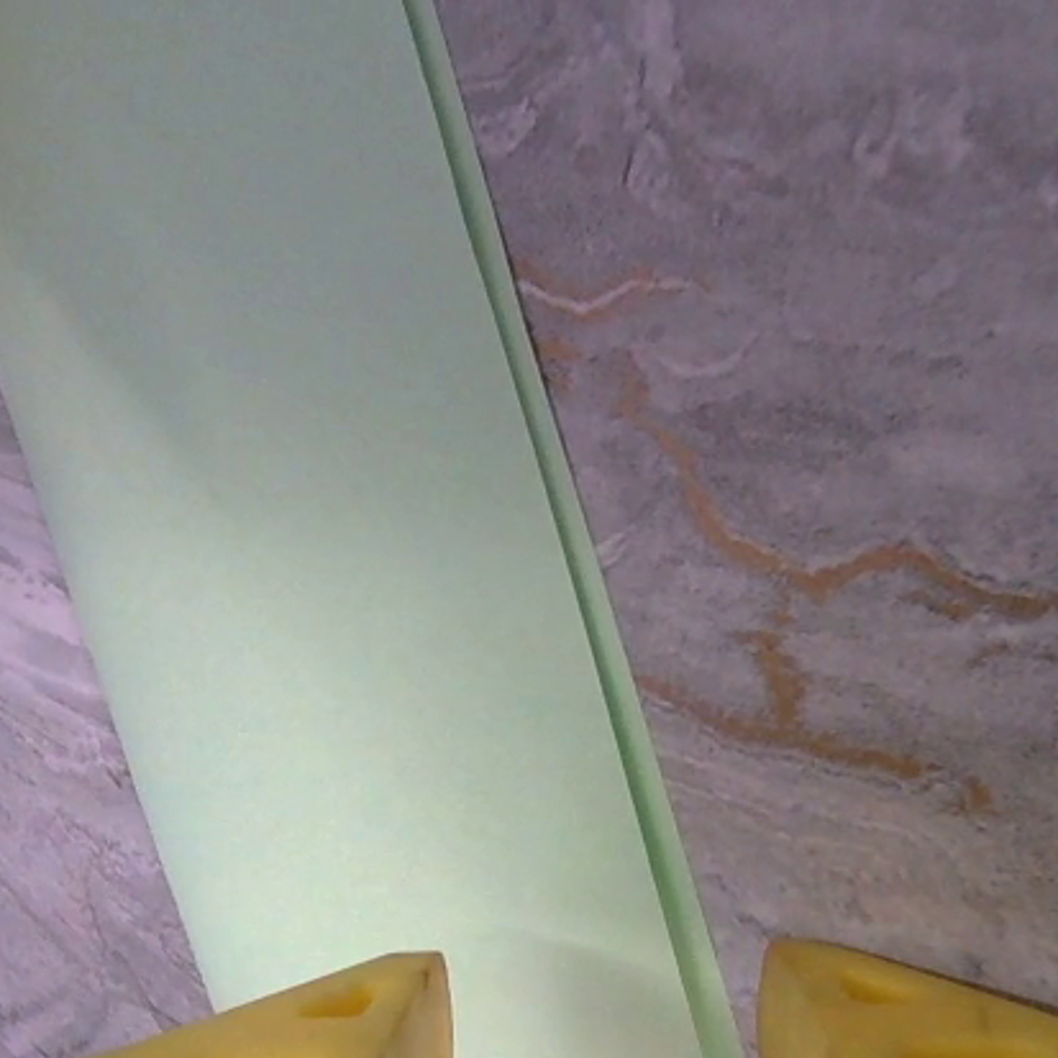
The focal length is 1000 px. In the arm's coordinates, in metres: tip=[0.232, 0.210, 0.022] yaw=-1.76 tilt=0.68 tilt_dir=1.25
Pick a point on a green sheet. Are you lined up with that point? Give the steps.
Green sheet: pixel (247, 306)
Going straight down, the gripper lands at: (672, 940)
Error right in the image ≈ -0.054 m
Error up in the image ≈ 0.060 m
Image right, in the arm's axes = (cos(yaw), sin(yaw)) = (cos(-1.76), sin(-1.76)) = (-0.188, -0.982)
Image up, in the arm's axes = (-sin(yaw), cos(yaw)) = (0.982, -0.188)
Move = error right * image right + error up * image up = -0.054 * (-0.188, -0.982) + 0.060 * (0.982, -0.188) = (0.069, 0.042) m
Target = tip + move = (0.232, 0.210) + (0.069, 0.042) = (0.301, 0.252) m
Distance to move = sqrt(0.069^2 + 0.042^2) = 0.081 m
Lined up (within 0.02 m)? 0.081 >= 0.02, so no
